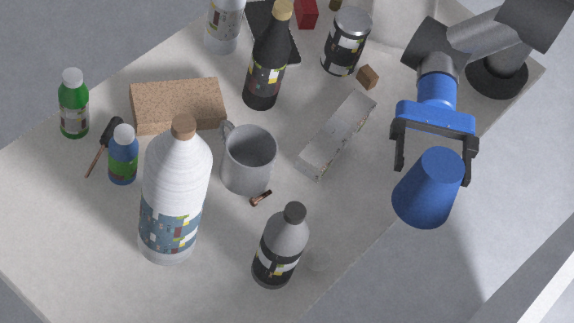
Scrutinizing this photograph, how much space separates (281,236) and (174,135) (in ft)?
0.735

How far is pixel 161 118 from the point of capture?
4.432 feet

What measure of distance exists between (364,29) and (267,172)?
30.9 cm

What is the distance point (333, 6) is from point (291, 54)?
15.0 centimetres

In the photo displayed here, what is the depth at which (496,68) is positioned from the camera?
4.991ft

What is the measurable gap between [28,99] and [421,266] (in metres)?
1.168

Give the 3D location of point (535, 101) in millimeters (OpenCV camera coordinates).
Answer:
(787, -190, 2667)

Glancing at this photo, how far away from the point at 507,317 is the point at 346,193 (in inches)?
13.03

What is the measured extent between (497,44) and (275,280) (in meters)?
0.505

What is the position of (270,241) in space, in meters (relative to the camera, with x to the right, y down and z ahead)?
(-0.023, 0.110, 1.156)

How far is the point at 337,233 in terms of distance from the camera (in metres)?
1.337

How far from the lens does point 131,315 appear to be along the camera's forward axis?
1.200 metres

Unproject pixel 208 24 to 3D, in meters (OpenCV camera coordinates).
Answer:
(-0.136, -0.235, 1.445)

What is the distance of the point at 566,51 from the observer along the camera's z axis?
2.814m

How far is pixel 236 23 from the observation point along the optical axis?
142.5 cm

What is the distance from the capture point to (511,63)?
149.8 centimetres

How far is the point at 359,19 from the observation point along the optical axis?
1429mm

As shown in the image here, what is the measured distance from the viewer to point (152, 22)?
2.542 metres
